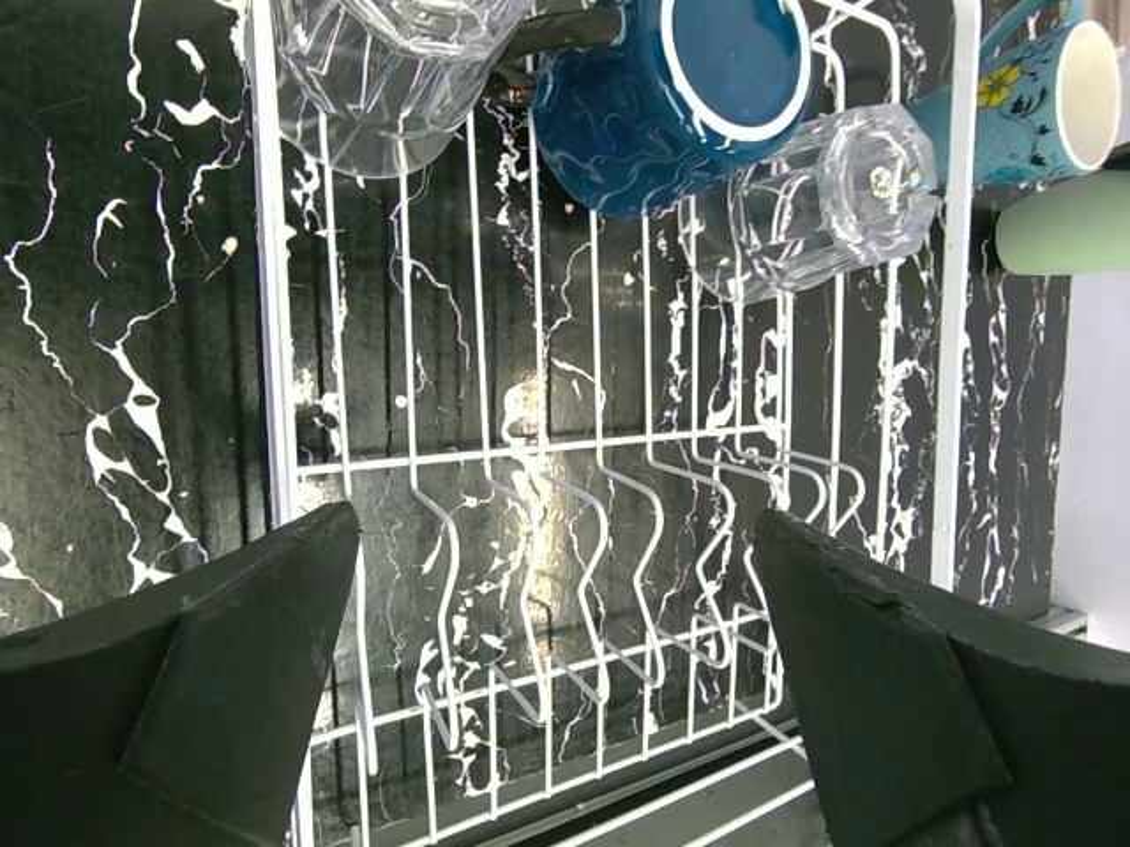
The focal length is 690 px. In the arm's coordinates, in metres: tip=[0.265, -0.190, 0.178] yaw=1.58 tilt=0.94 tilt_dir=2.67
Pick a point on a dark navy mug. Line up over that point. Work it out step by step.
Dark navy mug: at (645, 119)
Spot straight below the gripper: (349, 449)
Error right in the image ≈ 0.082 m
Error up in the image ≈ 0.125 m
Image right, in the arm's axes = (cos(yaw), sin(yaw)) = (cos(1.58), sin(1.58)) = (-0.009, 1.000)
Image up, in the arm's axes = (-sin(yaw), cos(yaw)) = (-1.000, -0.009)
Move = error right × image right + error up × image up = 0.082 × (-0.009, 1.000) + 0.125 × (-1.000, -0.009) = (-0.126, 0.081) m
Goal = tip + move = (0.265, -0.190) + (-0.126, 0.081) = (0.139, -0.109) m
Length of the move = √((-0.126)² + 0.081²) = 0.150 m
Lined up before the move (within 0.02 m)? 0.150 ≥ 0.02, so no
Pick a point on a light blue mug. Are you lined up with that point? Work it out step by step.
Light blue mug: at (1049, 96)
Spot straight below the gripper: (349, 449)
Error right in the image ≈ 0.353 m
Error up in the image ≈ 0.191 m
Image right, in the arm's axes = (cos(yaw), sin(yaw)) = (cos(1.58), sin(1.58)) = (-0.009, 1.000)
Image up, in the arm's axes = (-sin(yaw), cos(yaw)) = (-1.000, -0.009)
Move = error right × image right + error up × image up = 0.353 × (-0.009, 1.000) + 0.191 × (-1.000, -0.009) = (-0.194, 0.351) m
Goal = tip + move = (0.265, -0.190) + (-0.194, 0.351) = (0.071, 0.161) m
Length of the move = √((-0.194)² + 0.351²) = 0.401 m
Lined up (within 0.02 m)? 0.401 ≥ 0.02, so no
